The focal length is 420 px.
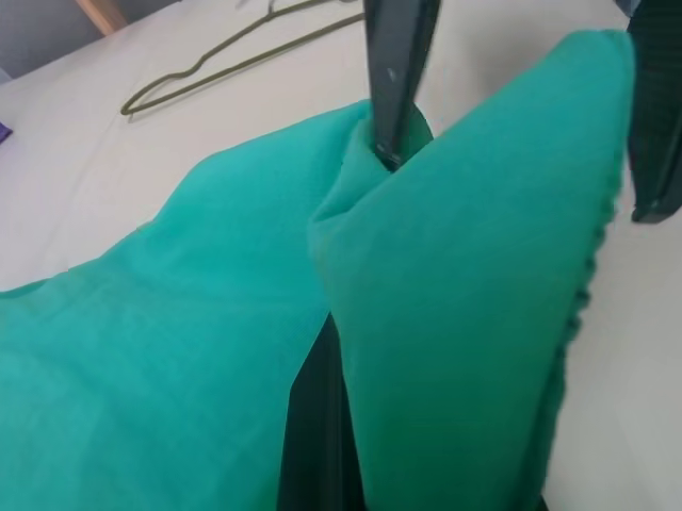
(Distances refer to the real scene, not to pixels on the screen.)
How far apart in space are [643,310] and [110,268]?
0.702 ft

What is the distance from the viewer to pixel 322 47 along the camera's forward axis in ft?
1.01

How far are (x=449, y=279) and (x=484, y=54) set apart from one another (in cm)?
19.8

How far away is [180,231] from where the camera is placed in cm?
18.0

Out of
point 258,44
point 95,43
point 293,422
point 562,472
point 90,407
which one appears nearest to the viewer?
point 293,422

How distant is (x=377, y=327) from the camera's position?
8.1 centimetres

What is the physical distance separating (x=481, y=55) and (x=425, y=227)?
0.19m

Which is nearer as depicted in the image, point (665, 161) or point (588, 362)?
point (665, 161)

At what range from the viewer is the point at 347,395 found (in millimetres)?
69

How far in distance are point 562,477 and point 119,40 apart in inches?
24.36

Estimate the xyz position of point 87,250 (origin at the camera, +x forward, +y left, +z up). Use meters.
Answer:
(0.281, 0.170, 0.005)

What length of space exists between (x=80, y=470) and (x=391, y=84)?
163mm

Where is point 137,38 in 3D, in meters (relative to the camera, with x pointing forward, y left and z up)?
(0.492, 0.240, 0.261)

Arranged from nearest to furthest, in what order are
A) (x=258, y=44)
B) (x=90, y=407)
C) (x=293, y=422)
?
1. (x=293, y=422)
2. (x=90, y=407)
3. (x=258, y=44)

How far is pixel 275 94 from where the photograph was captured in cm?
29.6

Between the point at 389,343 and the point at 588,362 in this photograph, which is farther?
the point at 588,362

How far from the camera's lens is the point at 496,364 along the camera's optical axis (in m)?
0.09

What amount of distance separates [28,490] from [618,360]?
206mm

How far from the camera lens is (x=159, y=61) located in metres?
0.42

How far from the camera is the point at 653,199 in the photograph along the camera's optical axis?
0.290ft

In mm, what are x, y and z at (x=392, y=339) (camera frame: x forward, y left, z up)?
(81, -10, -16)

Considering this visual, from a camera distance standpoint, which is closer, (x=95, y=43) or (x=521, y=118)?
(x=521, y=118)

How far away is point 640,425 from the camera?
0.11m
